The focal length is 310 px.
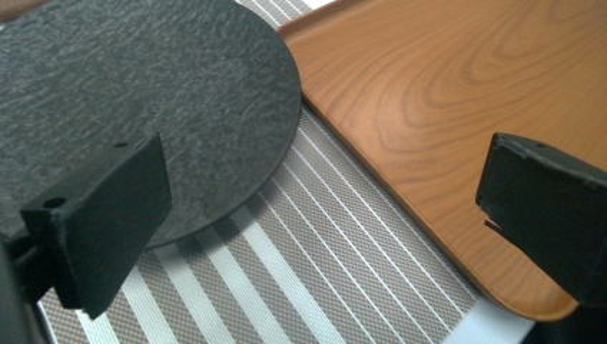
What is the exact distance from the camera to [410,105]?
0.768 ft

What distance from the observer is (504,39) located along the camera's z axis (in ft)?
0.92

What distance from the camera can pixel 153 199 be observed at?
0.271ft

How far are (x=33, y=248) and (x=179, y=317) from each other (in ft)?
0.40

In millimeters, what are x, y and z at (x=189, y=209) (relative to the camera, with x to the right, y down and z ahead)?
(-61, 20, 166)

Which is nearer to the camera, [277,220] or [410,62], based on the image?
[277,220]

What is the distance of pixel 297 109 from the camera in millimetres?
199

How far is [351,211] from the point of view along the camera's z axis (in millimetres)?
196

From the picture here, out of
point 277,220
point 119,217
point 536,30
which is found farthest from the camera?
point 536,30

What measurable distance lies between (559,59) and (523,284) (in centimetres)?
21.5

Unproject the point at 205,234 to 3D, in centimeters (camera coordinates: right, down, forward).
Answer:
(-5.7, 3.6, 18.0)

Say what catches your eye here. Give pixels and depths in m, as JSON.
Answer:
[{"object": "plate", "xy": [142, 86], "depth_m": 0.211}, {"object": "mat", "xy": [287, 273], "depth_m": 0.175}]

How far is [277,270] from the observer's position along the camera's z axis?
0.17 m

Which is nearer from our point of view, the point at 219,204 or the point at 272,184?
the point at 219,204

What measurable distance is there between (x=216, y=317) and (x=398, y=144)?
0.16m

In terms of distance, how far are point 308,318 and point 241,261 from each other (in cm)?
4.8

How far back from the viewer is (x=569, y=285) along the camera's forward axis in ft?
0.22

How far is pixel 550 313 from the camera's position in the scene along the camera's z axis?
0.17 m
